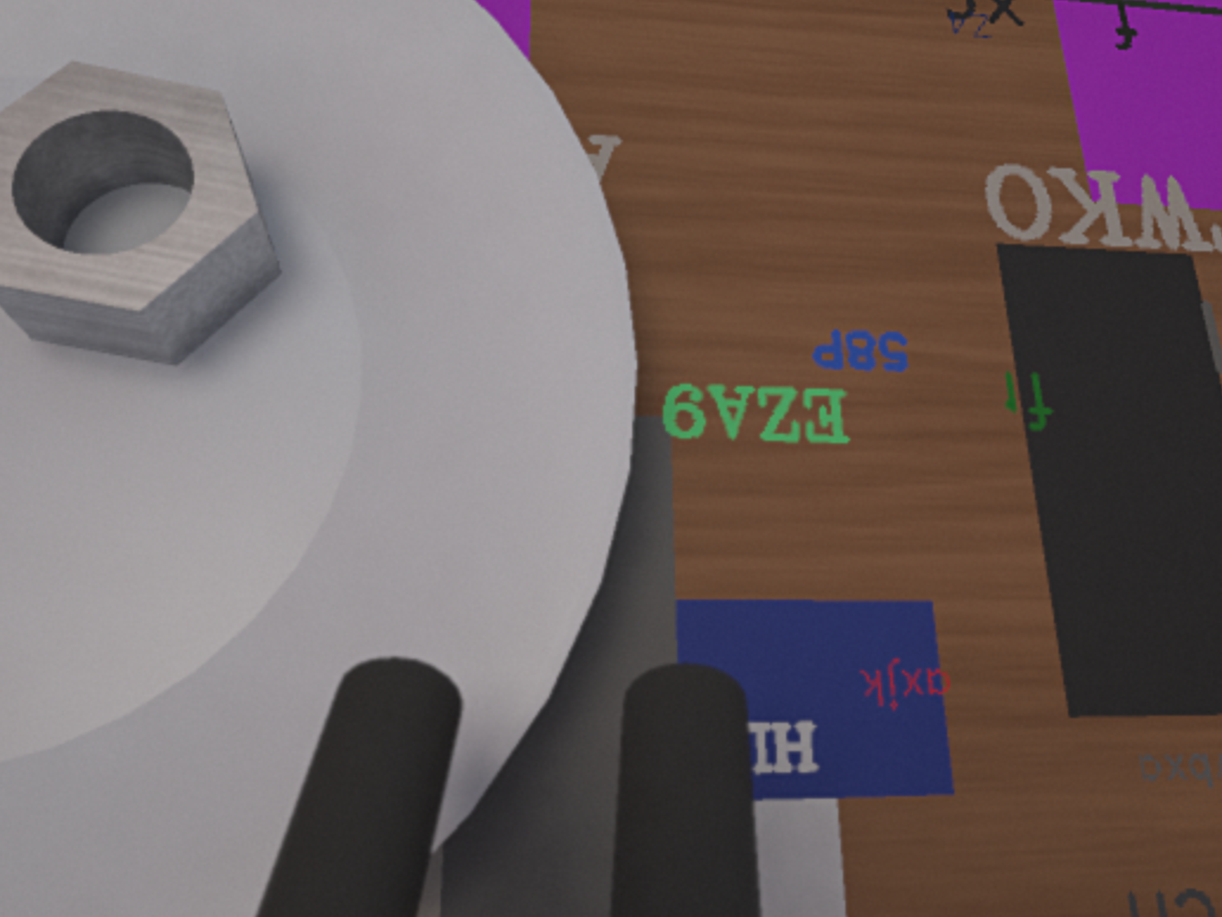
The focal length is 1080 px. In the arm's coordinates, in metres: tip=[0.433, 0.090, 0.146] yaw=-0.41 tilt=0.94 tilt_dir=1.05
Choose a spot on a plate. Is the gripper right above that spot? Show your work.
Plate: at (285, 449)
Where the gripper would land if it went straight down: (527, 733)
Gap right in the image ≈ -0.041 m
Gap up in the image ≈ 0.041 m
Image right, in the arm's axes = (cos(yaw), sin(yaw)) = (cos(-0.41), sin(-0.41)) = (0.917, -0.399)
Image up, in the arm's axes = (-sin(yaw), cos(yaw)) = (0.399, 0.917)
Move = gap right · image right + gap up · image up = -0.041 · (0.917, -0.399) + 0.041 · (0.399, 0.917) = (-0.021, 0.054) m
New position = tip + move = (0.433, 0.090) + (-0.021, 0.054) = (0.412, 0.144) m
Distance to move = √((-0.021)² + 0.054²) = 0.058 m
Lined up (within 0.02 m)? 0.058 ≥ 0.02, so no
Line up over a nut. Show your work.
Nut: at (95, 157)
Where the gripper would land if it went straight down: (527, 733)
Gap right in the image ≈ -0.074 m
Gap up in the image ≈ 0.085 m
Image right, in the arm's axes = (cos(yaw), sin(yaw)) = (cos(-0.41), sin(-0.41)) = (0.917, -0.399)
Image up, in the arm's axes = (-sin(yaw), cos(yaw)) = (0.399, 0.917)
Move = gap right · image right + gap up · image up = -0.074 · (0.917, -0.399) + 0.085 · (0.399, 0.917) = (-0.034, 0.107) m
New position = tip + move = (0.433, 0.090) + (-0.034, 0.107) = (0.399, 0.197) m
Distance to move = √((-0.034)² + 0.107²) = 0.112 m
Lined up already (within 0.02 m)? 0.112 ≥ 0.02, so no
